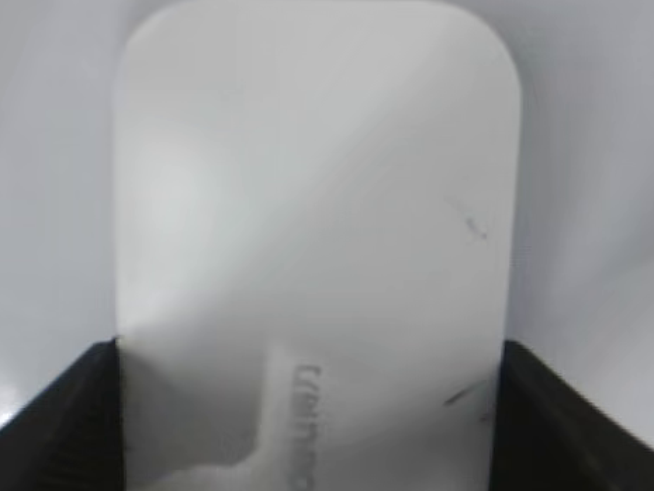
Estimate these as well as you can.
* **the eraser at pixel (x=315, y=210) distance from viewpoint:** 103 millimeters
* **far object the spot at pixel (x=563, y=37) vs the spot at pixel (x=280, y=380):** The spot at pixel (x=563, y=37)
* **the spot at pixel (x=307, y=320) distance from lens:** 105 millimeters
* **proximity winner the spot at pixel (x=571, y=263) vs the spot at pixel (x=138, y=76):** The spot at pixel (x=138, y=76)
* **the spot at pixel (x=498, y=308) range from camera:** 105 millimeters
* **camera depth of the spot at pixel (x=532, y=415):** 95 millimeters
